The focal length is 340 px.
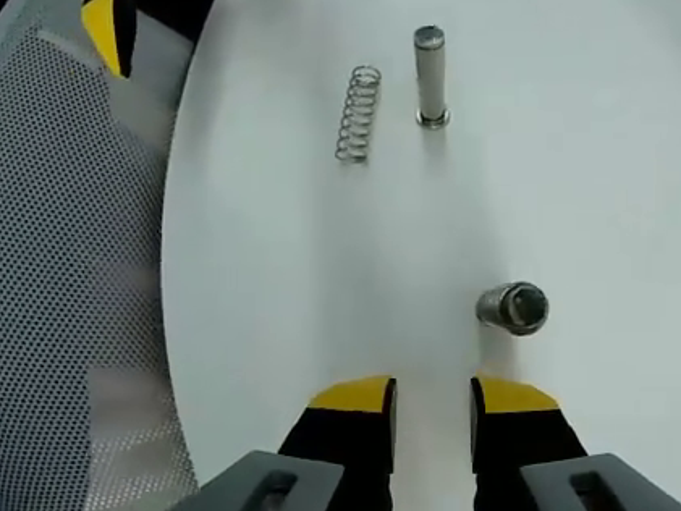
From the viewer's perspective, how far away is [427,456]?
0.429 feet

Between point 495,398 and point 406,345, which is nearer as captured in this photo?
point 495,398

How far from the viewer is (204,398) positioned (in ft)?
0.545

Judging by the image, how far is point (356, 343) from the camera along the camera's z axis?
0.149 m

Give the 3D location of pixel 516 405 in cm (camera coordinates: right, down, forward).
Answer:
(4.4, 4.1, 7.6)

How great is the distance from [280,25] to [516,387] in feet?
0.837

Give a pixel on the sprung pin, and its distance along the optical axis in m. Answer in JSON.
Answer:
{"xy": [431, 80], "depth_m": 0.126}

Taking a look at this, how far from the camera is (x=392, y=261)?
15.1 cm

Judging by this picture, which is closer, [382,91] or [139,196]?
[382,91]

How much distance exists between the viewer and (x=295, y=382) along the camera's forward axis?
0.154m

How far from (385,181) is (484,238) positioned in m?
0.053

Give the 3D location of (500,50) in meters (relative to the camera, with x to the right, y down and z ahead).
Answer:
(0.087, -0.119, 0.157)

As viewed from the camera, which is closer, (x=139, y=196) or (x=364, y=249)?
(x=364, y=249)

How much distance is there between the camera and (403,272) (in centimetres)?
14.9

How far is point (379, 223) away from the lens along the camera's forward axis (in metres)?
0.156

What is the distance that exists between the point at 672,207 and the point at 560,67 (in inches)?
4.10

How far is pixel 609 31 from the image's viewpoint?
0.139m

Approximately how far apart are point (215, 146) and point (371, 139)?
97 mm
